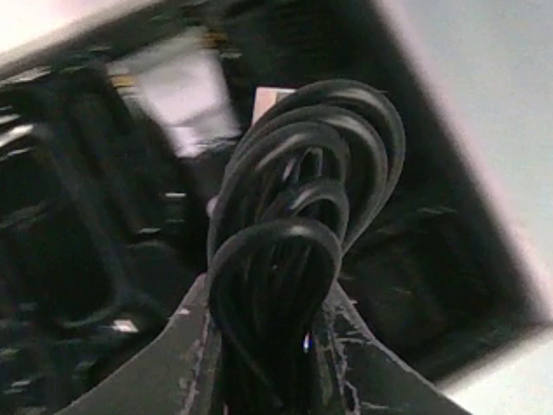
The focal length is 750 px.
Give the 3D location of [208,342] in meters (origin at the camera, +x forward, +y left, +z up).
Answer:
(0.107, 0.010, -0.019)

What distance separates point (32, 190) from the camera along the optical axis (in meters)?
0.333

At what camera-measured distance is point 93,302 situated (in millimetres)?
321

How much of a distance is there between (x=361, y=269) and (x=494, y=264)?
5.7cm

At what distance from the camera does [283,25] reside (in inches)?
13.28

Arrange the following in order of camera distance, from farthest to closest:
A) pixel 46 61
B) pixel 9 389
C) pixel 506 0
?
pixel 506 0 → pixel 46 61 → pixel 9 389

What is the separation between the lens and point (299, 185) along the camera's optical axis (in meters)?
0.140

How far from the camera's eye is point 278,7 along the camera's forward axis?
338mm

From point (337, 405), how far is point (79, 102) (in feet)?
0.862

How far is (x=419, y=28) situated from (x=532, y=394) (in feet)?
0.643

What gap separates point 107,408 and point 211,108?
10.17 inches

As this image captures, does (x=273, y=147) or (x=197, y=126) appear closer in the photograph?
(x=273, y=147)

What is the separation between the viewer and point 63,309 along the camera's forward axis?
0.320 metres

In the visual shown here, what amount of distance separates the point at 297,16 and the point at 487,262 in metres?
0.138

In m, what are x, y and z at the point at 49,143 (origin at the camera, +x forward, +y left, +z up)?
(0.328, 0.099, 0.028)

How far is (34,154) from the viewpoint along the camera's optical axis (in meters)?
0.332

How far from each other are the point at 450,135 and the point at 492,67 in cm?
9.0

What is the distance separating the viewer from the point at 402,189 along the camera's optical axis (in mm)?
331

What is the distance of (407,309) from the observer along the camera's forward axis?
32.5cm

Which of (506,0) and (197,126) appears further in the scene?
(506,0)

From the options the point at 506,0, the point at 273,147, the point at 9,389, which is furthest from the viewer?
the point at 506,0

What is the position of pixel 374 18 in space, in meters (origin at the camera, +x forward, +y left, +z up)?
(0.336, -0.044, 0.085)
